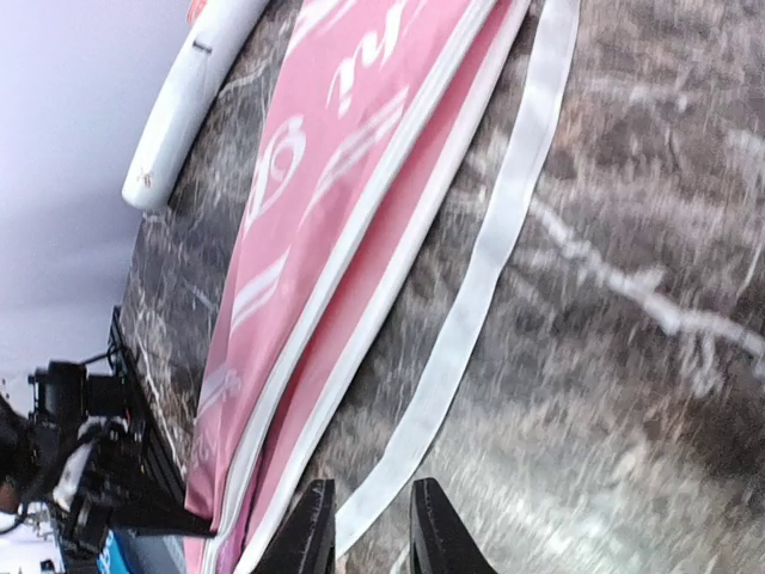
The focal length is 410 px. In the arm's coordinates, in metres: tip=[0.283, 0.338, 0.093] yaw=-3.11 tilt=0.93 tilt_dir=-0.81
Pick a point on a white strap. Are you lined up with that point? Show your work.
White strap: pixel (484, 300)
Where the gripper would land if it went straight down: (510, 442)
Gap right in the image: about -0.011 m
Gap up in the image: about 0.060 m
Image right, in the arm's axes = (cos(yaw), sin(yaw)) = (cos(-3.11), sin(-3.11)) = (-1.000, -0.032)
Image up, in the arm's axes = (-sin(yaw), cos(yaw)) = (0.032, -1.000)
Move = gap right * image right + gap up * image up = -0.011 * (-1.000, -0.032) + 0.060 * (0.032, -1.000) = (0.013, -0.060) m
New position = tip + move = (0.283, 0.338) + (0.013, -0.060) = (0.296, 0.278) m
Length of the move = sqrt(0.013^2 + (-0.060)^2) = 0.061 m
Lined up (within 0.02 m)? 0.061 >= 0.02, so no
